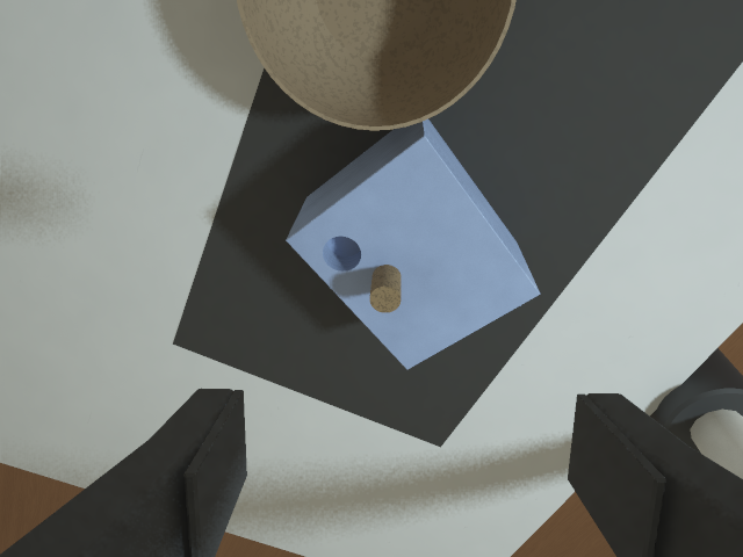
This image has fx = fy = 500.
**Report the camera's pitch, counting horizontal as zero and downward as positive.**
60 degrees

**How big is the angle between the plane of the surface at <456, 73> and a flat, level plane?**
76 degrees

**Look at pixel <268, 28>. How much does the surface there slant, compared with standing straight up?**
12 degrees

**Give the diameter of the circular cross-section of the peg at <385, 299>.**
1.9 cm

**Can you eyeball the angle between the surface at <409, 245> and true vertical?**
90 degrees

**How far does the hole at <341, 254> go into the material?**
2.1 cm

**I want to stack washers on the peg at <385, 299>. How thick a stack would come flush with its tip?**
2.8 cm

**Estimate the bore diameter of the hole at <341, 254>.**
2.5 cm

